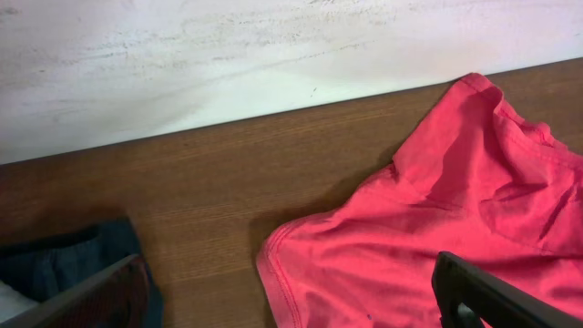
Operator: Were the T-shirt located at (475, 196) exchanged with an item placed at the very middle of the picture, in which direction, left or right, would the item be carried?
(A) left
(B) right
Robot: B
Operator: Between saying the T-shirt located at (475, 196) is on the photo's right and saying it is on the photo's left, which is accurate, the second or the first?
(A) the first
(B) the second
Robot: A
